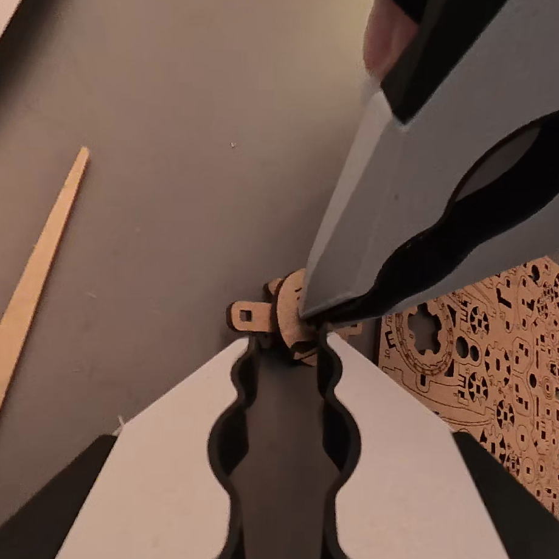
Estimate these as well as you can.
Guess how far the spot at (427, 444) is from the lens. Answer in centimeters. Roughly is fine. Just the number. 9
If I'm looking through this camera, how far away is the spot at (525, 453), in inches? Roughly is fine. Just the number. 9
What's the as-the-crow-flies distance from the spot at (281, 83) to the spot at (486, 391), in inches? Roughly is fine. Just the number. 6
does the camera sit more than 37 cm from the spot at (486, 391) no
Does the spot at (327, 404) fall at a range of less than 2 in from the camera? no
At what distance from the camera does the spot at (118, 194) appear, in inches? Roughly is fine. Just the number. 6
